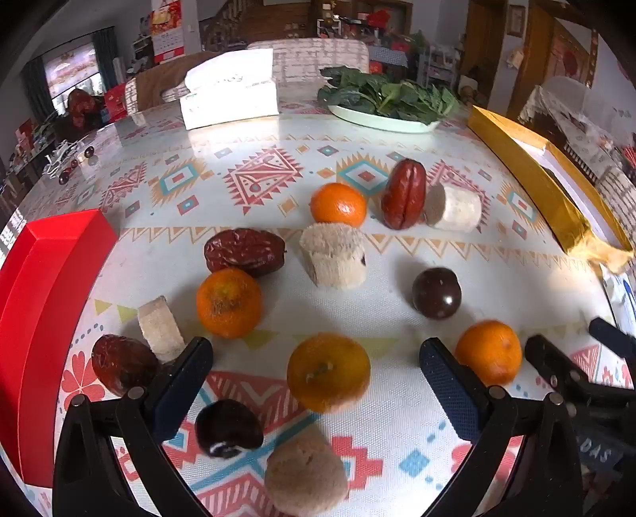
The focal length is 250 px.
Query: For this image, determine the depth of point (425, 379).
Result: 0.104 m
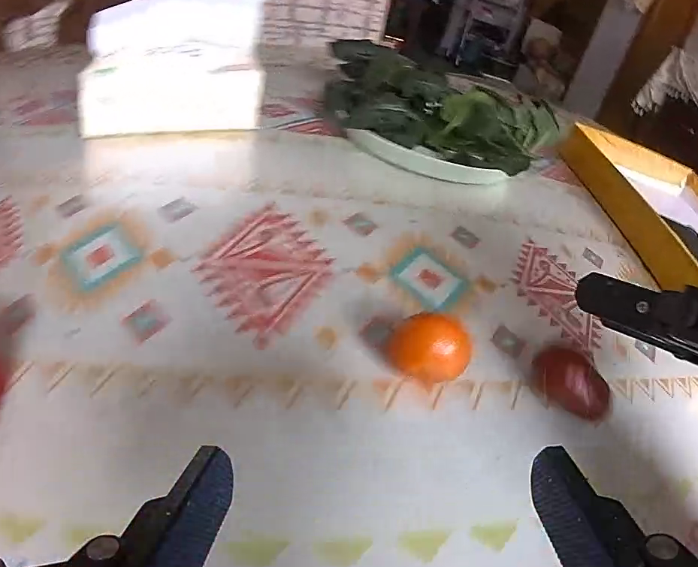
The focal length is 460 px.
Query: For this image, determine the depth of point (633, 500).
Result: 0.175 m
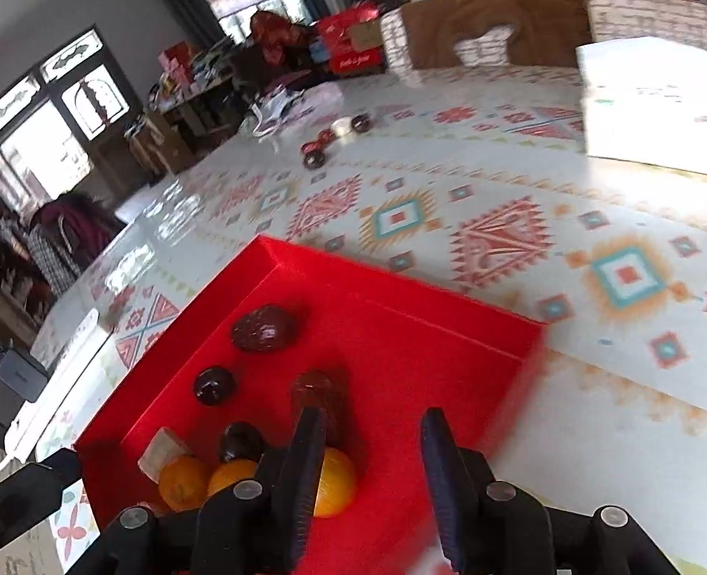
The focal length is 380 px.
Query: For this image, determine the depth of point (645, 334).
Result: 0.160 m
